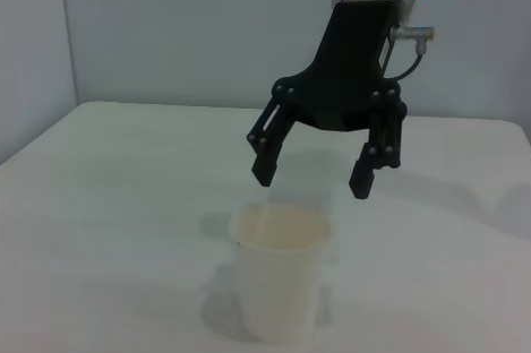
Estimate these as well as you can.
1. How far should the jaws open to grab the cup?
6.3 centimeters
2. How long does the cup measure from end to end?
9.8 centimeters
